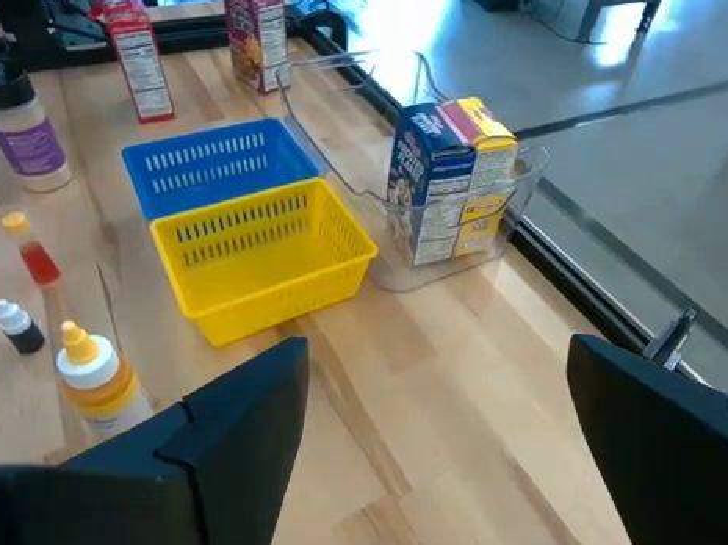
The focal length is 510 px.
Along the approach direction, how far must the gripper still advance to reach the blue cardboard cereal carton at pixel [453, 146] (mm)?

304

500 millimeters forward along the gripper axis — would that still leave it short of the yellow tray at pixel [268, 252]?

no

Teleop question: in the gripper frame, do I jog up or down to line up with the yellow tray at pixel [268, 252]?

down

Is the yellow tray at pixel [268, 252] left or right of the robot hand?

left

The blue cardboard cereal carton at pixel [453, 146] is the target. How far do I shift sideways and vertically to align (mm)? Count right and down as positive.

[28, -13]

